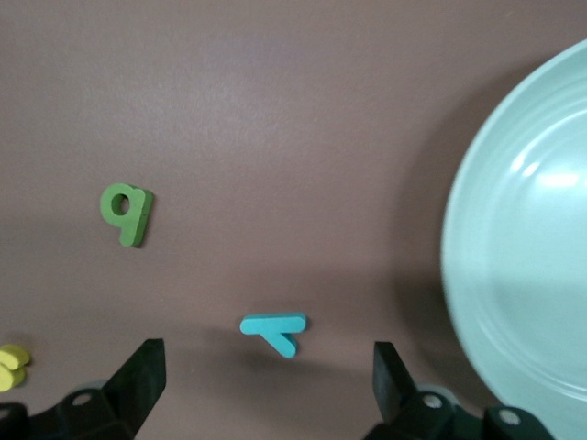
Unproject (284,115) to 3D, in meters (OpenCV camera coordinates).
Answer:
(-0.006, -0.056, 0.189)

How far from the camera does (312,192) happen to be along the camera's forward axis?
0.623 feet

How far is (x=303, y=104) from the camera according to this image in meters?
0.19

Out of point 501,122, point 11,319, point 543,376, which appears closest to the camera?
point 501,122

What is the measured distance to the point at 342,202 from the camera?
0.619 feet

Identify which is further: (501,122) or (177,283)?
(177,283)

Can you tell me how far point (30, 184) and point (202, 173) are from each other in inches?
3.99

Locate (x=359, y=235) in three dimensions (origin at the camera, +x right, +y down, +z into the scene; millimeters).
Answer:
(34, 7, 189)

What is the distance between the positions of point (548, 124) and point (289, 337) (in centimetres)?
16.8

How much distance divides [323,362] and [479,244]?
0.10m

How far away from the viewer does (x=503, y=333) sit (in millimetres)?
178

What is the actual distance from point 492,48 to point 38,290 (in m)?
0.28

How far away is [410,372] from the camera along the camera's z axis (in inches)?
7.49

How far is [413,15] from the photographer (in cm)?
18.1

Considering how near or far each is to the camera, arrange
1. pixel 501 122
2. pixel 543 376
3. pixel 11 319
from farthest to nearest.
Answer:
pixel 11 319
pixel 543 376
pixel 501 122

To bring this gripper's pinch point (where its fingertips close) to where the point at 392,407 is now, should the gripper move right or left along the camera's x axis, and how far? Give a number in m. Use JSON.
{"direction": "right", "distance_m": 0.043}

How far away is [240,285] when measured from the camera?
19.6 cm

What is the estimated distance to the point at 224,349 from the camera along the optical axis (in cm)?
19.9

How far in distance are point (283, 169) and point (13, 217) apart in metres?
0.16

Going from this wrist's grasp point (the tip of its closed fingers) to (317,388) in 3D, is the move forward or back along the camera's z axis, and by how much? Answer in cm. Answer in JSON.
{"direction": "forward", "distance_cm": 3.2}

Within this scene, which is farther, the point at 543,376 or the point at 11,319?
the point at 11,319

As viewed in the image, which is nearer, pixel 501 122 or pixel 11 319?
pixel 501 122

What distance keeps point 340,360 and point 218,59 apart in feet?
0.58

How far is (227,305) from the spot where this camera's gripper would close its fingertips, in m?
0.04

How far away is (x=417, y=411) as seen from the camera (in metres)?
0.10

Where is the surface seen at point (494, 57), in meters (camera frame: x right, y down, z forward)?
(0.101, -0.084, 0.179)

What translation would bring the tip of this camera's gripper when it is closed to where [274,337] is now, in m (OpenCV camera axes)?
(-0.001, 0.003, 0.026)
